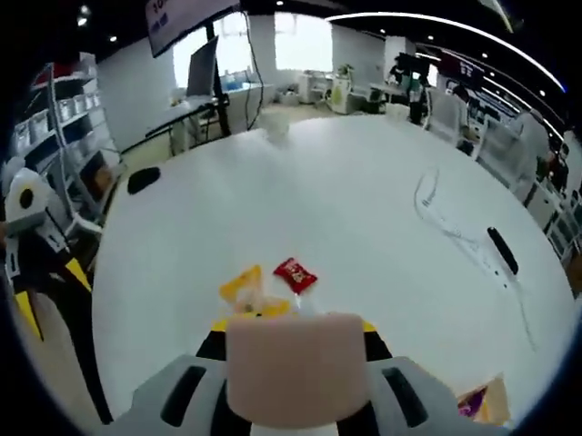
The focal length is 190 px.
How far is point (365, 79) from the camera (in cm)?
254.4
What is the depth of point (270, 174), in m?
0.352
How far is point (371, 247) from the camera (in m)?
0.236
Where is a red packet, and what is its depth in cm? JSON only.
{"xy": [296, 272], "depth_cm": 20.0}
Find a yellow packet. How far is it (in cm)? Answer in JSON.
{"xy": [241, 286], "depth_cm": 18.2}
